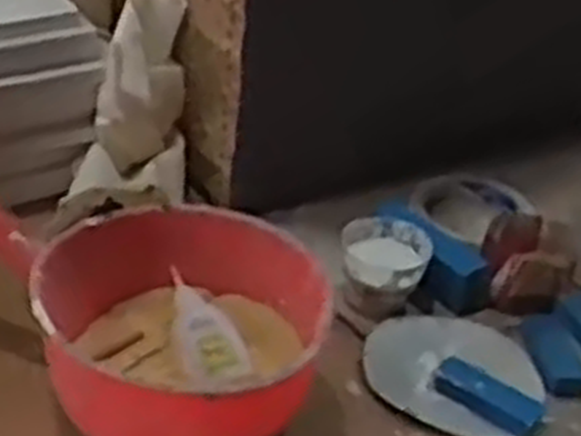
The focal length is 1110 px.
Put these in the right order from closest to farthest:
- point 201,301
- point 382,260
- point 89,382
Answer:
1. point 89,382
2. point 201,301
3. point 382,260

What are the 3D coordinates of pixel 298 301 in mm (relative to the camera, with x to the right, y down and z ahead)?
(5, 53, 697)

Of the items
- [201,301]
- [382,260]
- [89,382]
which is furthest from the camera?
[382,260]

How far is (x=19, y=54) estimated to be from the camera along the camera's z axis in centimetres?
82.0

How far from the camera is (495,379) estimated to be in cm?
71.7

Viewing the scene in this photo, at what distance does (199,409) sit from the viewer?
558 mm

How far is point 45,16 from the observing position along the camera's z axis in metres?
0.813

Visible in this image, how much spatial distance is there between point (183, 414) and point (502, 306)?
1.040ft

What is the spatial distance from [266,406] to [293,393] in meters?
0.024

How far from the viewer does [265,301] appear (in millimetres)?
711

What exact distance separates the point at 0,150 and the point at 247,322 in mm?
276

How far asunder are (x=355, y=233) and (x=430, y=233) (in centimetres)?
5.4

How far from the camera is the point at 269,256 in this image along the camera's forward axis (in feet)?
2.260

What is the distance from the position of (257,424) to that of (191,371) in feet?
0.328

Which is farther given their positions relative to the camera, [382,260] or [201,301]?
[382,260]

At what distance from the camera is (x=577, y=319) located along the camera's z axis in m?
0.782

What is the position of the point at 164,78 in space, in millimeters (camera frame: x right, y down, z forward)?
(-97, -107, 854)

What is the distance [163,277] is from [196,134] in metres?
0.187

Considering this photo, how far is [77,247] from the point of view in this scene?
0.665m

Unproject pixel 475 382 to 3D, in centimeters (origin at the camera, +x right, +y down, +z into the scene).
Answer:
(11.7, 10.5, 71.4)

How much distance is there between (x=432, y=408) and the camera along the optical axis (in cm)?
70.9
